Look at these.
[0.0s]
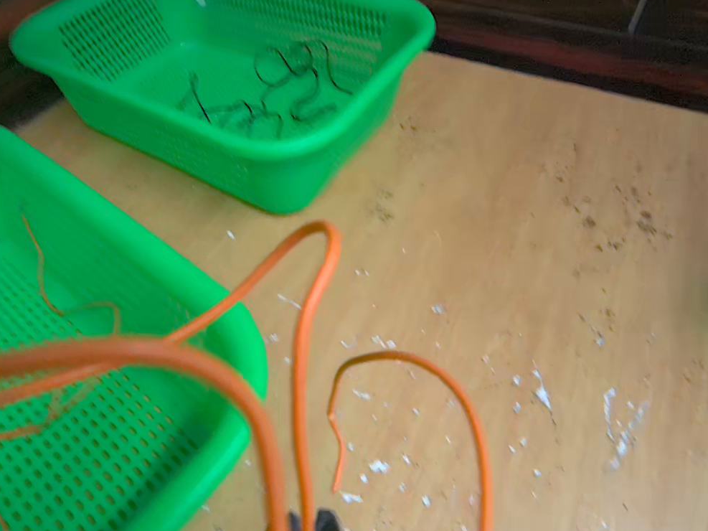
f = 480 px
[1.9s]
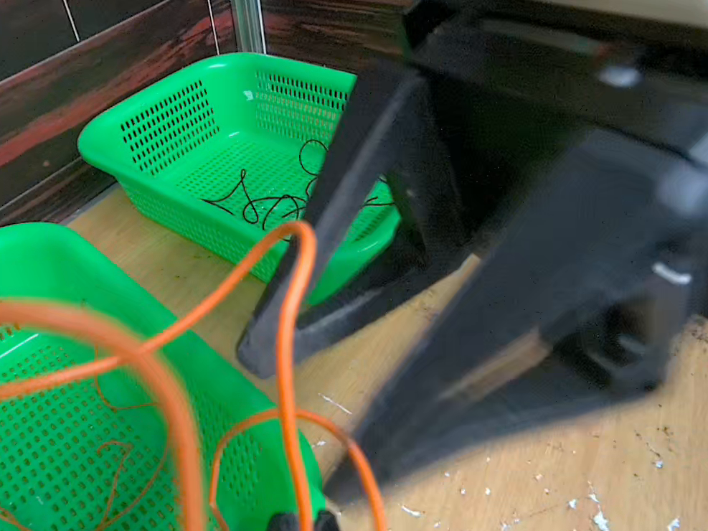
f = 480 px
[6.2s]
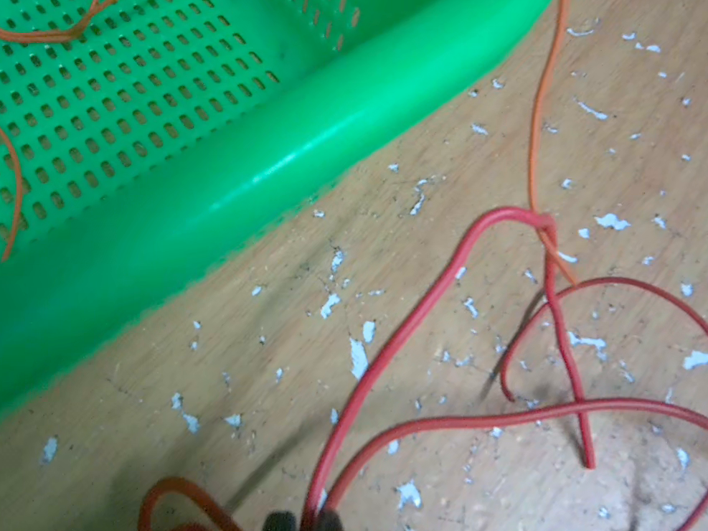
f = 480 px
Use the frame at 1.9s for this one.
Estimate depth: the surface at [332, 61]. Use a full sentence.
Measured from the camera, the surface at [332, 61] is 703 mm away.
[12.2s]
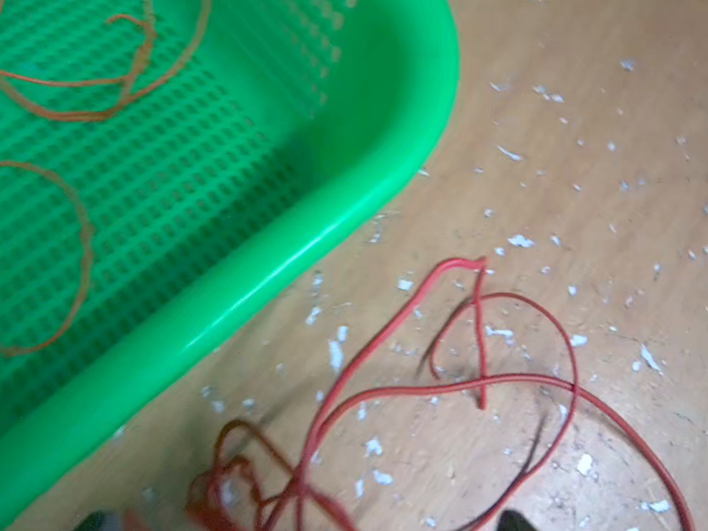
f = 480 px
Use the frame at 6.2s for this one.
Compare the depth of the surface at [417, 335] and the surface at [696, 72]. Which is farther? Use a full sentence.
Between the surface at [417, 335] and the surface at [696, 72], the greater distance from the camera belongs to the surface at [696, 72].
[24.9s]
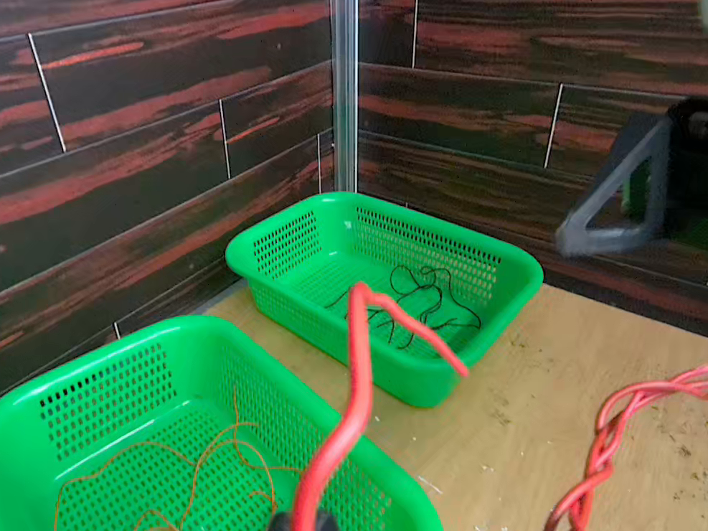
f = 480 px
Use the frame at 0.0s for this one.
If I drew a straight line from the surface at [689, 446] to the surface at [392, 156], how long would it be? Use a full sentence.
In the real scene, the surface at [689, 446] and the surface at [392, 156] are separated by 306 mm, point to point.
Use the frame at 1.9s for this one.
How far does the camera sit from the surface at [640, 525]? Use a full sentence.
The image puts the surface at [640, 525] at a depth of 323 mm.
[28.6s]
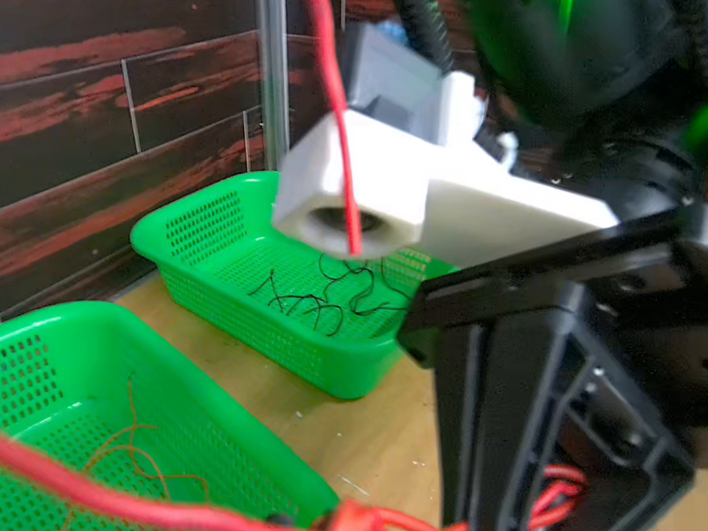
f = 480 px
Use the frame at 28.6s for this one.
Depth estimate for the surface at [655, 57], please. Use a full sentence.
The range from the camera to the surface at [655, 57] is 158 mm.
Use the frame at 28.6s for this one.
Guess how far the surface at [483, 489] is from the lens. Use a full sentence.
Judging by eye, the surface at [483, 489] is 126 mm from the camera.
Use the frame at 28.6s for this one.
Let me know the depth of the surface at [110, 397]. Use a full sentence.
The distance between the lens and the surface at [110, 397] is 434 mm.
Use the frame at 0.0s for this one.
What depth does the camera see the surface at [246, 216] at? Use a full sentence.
The surface at [246, 216] lies at roughly 424 mm from the camera.
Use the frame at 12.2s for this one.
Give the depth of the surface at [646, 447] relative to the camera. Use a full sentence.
The camera depth at the surface at [646, 447] is 222 mm.
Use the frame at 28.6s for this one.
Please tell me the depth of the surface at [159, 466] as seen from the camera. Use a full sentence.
The distance from the camera to the surface at [159, 466] is 394 mm.
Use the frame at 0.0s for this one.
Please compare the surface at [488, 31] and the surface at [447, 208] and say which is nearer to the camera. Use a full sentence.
Of the surface at [447, 208] and the surface at [488, 31], the one nearer the lens is the surface at [447, 208].
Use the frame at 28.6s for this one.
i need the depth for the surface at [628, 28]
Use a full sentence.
Judging by eye, the surface at [628, 28] is 153 mm from the camera.
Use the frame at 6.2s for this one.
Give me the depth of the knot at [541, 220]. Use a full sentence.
Along the camera's viewing axis, the knot at [541, 220] is 182 mm out.
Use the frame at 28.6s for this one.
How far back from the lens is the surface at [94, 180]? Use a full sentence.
The surface at [94, 180] appears at a camera distance of 562 mm.
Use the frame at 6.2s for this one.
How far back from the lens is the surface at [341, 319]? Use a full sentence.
In camera coordinates, the surface at [341, 319] has a depth of 162 mm.
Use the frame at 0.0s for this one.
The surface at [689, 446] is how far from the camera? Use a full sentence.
The depth of the surface at [689, 446] is 314 mm.
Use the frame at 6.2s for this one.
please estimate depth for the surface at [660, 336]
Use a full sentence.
Judging by eye, the surface at [660, 336] is 174 mm from the camera.
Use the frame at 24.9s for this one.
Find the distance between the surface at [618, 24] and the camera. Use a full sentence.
The camera's distance to the surface at [618, 24] comes out to 616 mm.
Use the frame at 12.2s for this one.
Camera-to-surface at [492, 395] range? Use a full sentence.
The camera sees the surface at [492, 395] at a depth of 222 mm.
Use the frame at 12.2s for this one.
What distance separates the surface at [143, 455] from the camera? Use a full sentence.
Along the camera's viewing axis, the surface at [143, 455] is 194 mm out.
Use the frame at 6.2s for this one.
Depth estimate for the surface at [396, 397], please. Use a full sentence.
The estimated depth of the surface at [396, 397] from the camera is 156 mm.
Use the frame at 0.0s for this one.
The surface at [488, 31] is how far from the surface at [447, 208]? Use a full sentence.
As the crow flies, the surface at [447, 208] to the surface at [488, 31] is 293 mm.
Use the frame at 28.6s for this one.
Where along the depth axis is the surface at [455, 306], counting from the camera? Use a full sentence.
The depth of the surface at [455, 306] is 157 mm.
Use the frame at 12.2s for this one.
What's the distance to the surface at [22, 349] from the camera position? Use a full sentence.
The surface at [22, 349] lies at roughly 187 mm from the camera.
